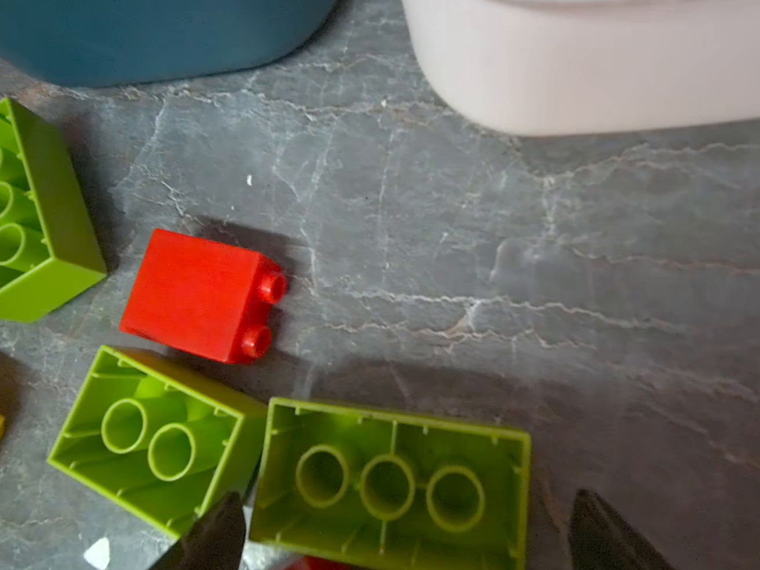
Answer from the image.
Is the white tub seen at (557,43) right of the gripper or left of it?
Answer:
Right
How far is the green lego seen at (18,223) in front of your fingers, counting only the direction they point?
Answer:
Approx. 6.5 centimeters
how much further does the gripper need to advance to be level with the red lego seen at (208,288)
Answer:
Approx. 4.5 centimeters
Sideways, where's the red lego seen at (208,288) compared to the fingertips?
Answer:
Left: 5.7 centimeters
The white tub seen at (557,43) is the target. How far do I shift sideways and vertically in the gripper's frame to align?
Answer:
Right: 3.3 centimeters, then up: 9.4 centimeters
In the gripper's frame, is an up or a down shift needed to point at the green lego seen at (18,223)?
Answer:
Up
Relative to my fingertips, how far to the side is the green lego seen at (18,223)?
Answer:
Left: 12.5 centimeters
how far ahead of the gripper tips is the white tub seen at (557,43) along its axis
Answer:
Approx. 3.0 centimeters
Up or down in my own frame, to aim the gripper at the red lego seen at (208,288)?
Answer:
Up
